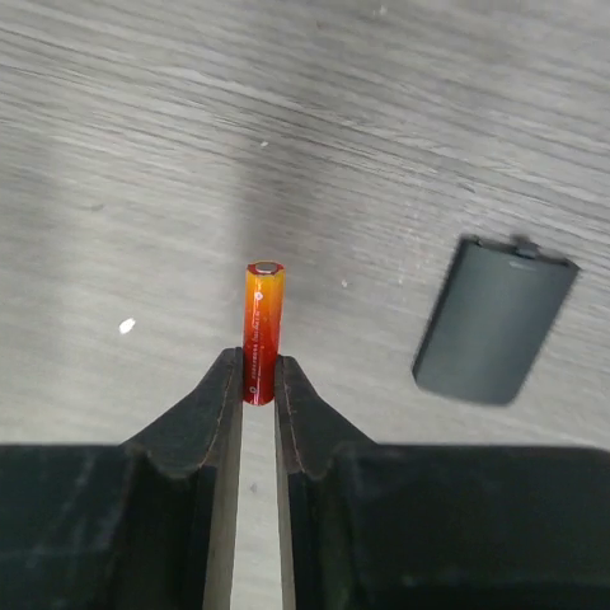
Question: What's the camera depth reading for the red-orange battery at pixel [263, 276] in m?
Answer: The camera is separated from the red-orange battery at pixel [263, 276] by 0.124 m.

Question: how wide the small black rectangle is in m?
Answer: To grasp the small black rectangle, the gripper must open about 0.038 m.

